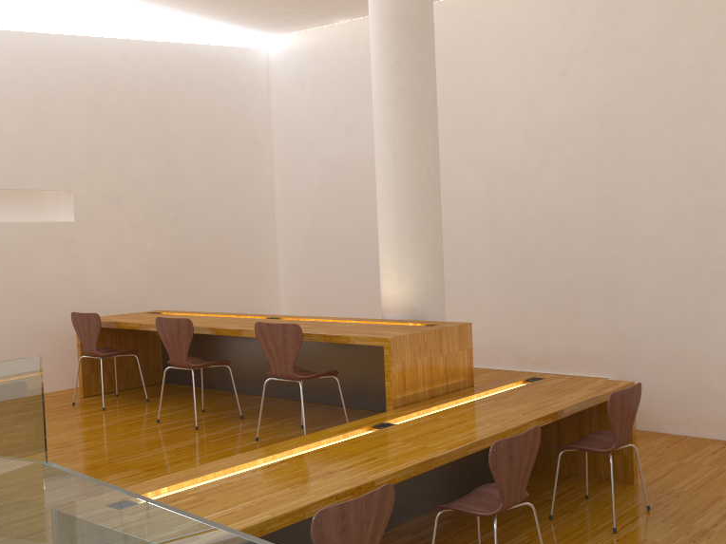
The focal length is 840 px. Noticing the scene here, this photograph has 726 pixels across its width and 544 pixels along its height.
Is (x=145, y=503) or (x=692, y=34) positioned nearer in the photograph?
(x=145, y=503)

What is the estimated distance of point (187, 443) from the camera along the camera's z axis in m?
4.91

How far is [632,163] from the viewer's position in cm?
613

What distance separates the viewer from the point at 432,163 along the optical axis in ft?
17.9

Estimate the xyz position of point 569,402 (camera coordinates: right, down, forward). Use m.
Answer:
(1.09, 0.69, 4.42)

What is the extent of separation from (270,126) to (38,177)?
257cm

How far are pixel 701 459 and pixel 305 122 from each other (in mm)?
4893

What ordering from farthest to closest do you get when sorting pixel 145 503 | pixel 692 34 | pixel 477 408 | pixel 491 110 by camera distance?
pixel 491 110
pixel 692 34
pixel 477 408
pixel 145 503

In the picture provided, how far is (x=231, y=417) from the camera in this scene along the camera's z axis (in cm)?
560

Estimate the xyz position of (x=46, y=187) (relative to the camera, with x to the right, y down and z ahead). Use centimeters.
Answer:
(-256, -69, 693)

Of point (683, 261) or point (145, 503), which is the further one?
point (683, 261)

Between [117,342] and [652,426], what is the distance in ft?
13.7

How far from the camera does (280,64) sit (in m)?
8.57

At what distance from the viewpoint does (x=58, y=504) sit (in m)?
2.95

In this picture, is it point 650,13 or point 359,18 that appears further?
point 359,18

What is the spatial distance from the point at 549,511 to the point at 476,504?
115 cm

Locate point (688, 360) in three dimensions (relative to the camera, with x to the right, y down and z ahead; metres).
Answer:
(2.33, 0.63, 5.94)

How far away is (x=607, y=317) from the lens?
249 inches

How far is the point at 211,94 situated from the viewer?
8158 mm

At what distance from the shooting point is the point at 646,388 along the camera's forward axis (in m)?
6.16

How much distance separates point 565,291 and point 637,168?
1106mm

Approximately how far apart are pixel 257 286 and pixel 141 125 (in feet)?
6.50

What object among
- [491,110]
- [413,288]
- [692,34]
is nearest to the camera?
[413,288]
